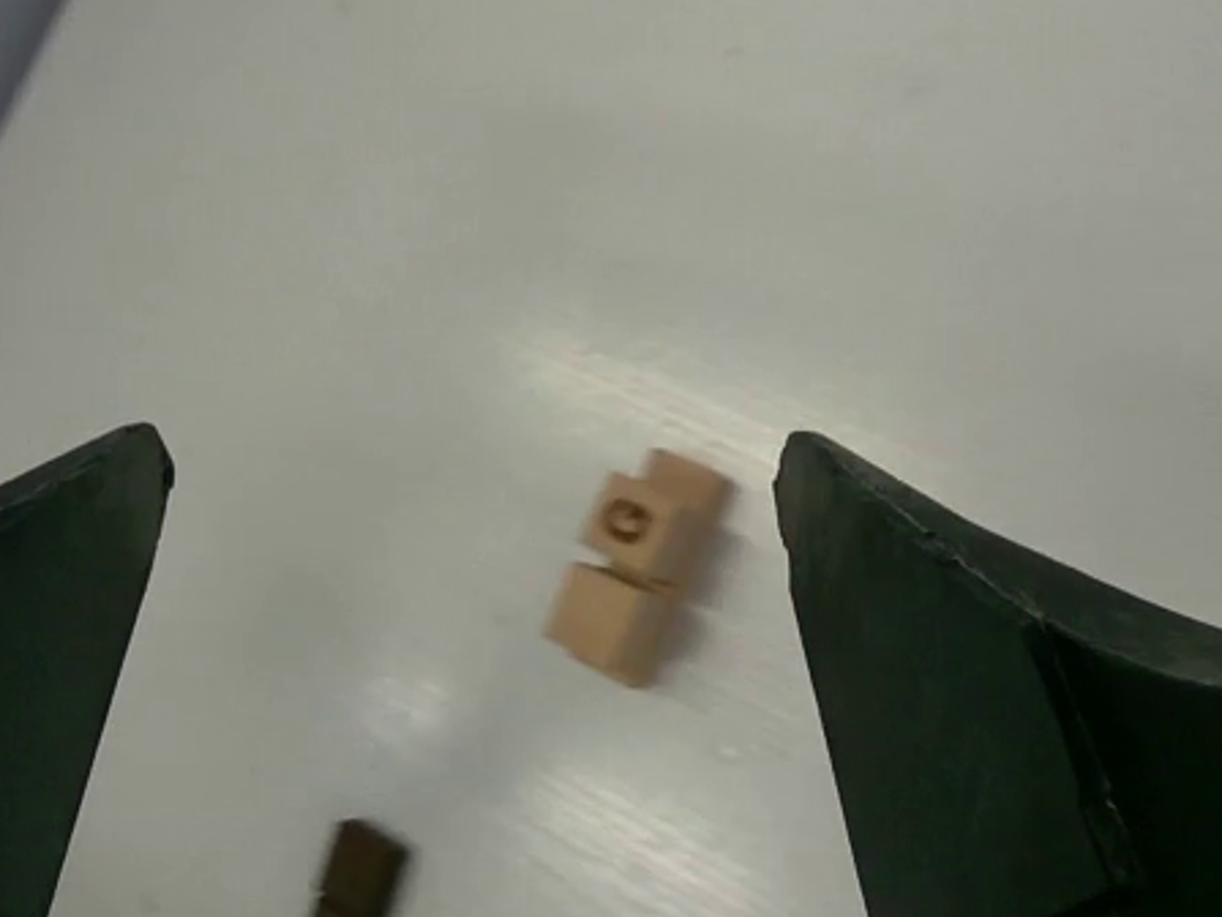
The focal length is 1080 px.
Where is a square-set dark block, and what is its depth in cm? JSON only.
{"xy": [364, 861], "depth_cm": 43.7}
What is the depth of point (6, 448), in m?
0.633
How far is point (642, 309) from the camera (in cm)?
46.3
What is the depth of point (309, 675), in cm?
48.9
